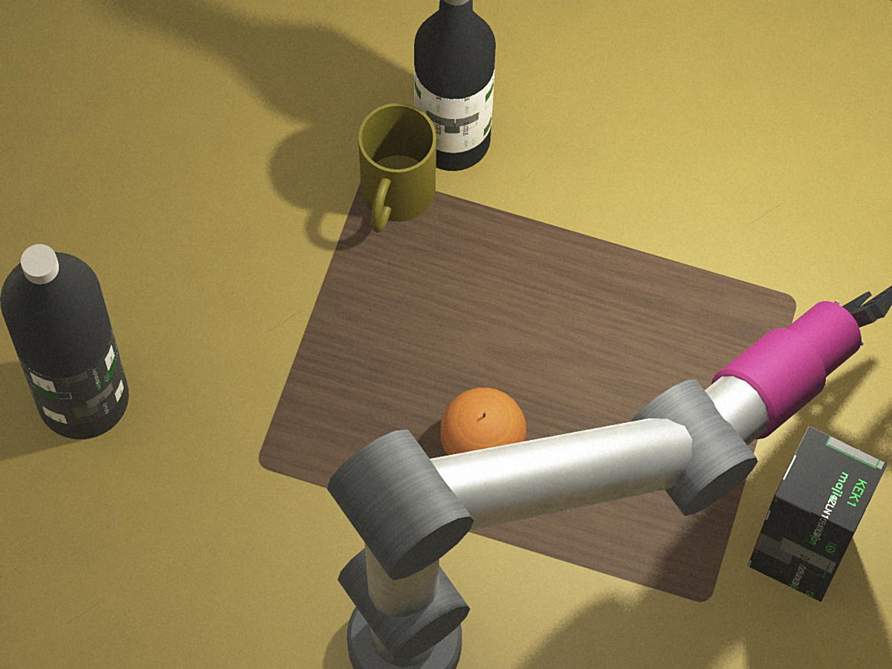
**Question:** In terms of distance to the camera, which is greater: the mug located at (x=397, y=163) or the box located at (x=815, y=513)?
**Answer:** The mug.

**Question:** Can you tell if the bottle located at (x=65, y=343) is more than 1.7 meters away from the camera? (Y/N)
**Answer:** Y.

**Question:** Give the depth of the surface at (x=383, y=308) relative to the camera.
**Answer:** 2.5 meters.

